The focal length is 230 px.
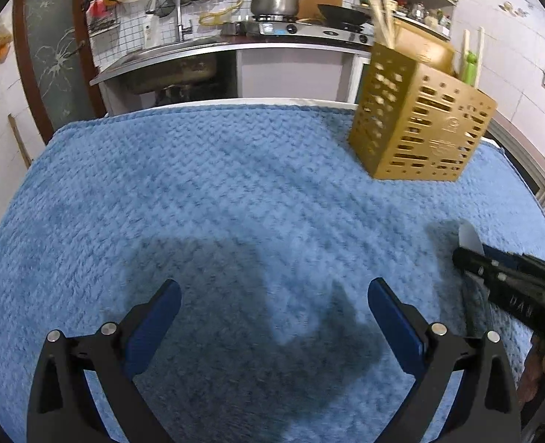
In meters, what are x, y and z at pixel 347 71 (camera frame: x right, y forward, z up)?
(0.392, 0.960, 0.784)

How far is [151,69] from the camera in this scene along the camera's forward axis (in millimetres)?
698

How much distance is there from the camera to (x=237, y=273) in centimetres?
15.0

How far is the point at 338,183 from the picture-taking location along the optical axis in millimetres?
208

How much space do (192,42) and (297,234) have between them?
3.786 ft

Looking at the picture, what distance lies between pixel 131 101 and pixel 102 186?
1.041 m

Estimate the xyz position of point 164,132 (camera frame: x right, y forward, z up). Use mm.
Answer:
(-138, 253, 112)

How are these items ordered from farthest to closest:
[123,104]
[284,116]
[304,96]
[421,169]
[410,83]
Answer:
[304,96] → [123,104] → [284,116] → [421,169] → [410,83]

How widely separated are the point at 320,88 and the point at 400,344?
1246mm

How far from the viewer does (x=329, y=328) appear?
0.129 m

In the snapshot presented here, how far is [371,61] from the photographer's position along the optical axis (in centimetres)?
17.5

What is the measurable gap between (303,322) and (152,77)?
1.048 meters

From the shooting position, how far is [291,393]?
10.4 cm

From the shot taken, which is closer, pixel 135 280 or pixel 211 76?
pixel 135 280

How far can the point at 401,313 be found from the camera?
77 millimetres

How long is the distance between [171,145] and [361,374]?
27.9 cm

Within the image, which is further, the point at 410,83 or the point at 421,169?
the point at 421,169

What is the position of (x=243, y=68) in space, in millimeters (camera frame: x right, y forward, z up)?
(-126, 823, 657)

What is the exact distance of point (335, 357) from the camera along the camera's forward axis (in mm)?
118

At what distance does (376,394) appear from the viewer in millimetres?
101

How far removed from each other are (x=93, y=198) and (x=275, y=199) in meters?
0.189

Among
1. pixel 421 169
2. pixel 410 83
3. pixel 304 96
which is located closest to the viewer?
pixel 410 83

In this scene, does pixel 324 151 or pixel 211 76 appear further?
pixel 211 76
